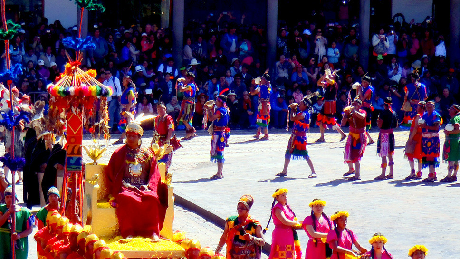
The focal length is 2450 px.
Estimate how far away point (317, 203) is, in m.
35.55
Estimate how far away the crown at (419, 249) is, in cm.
3190.0
